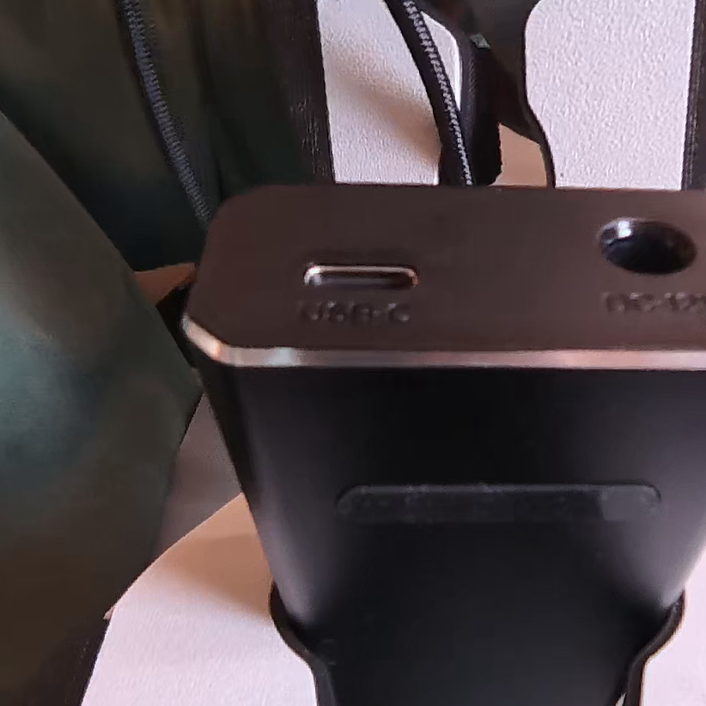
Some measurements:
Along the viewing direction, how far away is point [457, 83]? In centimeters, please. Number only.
13.3

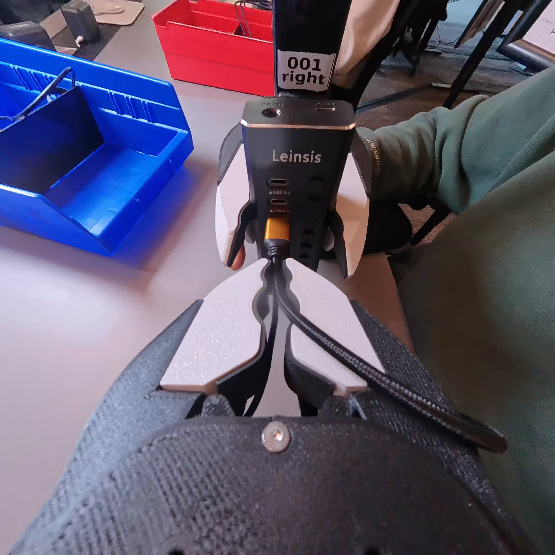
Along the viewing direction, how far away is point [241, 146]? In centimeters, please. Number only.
16.7

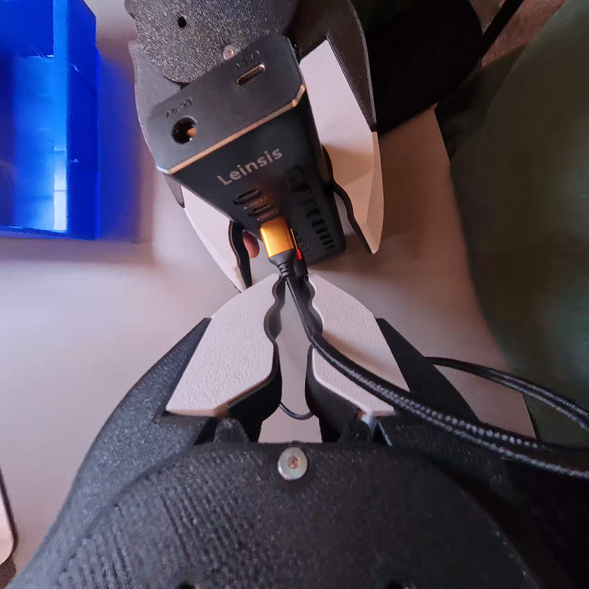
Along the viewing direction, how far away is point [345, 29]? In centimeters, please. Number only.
10.1

